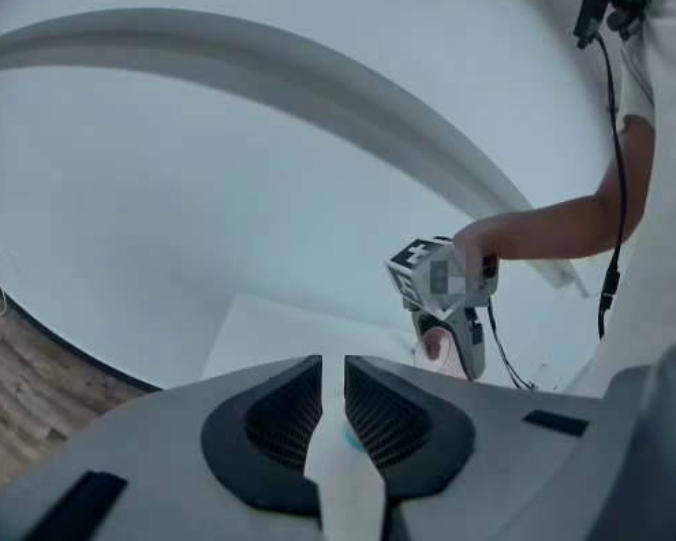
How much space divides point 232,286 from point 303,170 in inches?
17.70

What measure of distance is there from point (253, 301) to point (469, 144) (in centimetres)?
86.3

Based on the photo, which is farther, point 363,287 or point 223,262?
point 363,287

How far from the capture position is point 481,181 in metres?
0.728

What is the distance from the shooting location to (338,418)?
0.345 meters

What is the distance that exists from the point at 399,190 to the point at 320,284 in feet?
1.436

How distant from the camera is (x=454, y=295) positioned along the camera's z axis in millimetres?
207

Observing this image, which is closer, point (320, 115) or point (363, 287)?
point (320, 115)

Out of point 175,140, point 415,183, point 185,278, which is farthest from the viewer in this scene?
point 415,183

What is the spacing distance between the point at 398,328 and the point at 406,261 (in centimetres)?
72.7

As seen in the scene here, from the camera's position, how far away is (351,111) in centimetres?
55.8

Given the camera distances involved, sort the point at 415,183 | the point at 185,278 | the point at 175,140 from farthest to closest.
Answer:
the point at 415,183, the point at 185,278, the point at 175,140

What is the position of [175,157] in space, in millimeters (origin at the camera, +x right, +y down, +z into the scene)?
(-506, -343, 486)

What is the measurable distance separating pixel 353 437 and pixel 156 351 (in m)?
0.854

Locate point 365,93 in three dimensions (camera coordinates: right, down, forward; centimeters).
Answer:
(8.6, -54.8, 51.0)

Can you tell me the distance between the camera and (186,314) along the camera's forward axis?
65.1 centimetres

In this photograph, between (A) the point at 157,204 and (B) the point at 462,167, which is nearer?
(A) the point at 157,204

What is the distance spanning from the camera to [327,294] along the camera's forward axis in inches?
29.28

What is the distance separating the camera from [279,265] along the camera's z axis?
67.0 centimetres

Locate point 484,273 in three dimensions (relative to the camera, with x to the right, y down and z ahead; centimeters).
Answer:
(19.4, 0.7, 24.1)

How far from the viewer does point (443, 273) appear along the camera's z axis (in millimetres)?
205

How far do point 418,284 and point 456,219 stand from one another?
2.408 feet

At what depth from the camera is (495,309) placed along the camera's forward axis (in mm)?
1022
